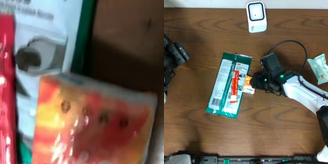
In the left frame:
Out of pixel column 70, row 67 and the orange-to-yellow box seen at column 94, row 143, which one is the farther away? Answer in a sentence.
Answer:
That's pixel column 70, row 67.
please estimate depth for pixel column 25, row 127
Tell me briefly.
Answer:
150 millimetres from the camera.
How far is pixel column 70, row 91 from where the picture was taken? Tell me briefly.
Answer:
About 106 millimetres from the camera.
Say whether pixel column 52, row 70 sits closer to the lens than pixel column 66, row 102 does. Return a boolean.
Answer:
False
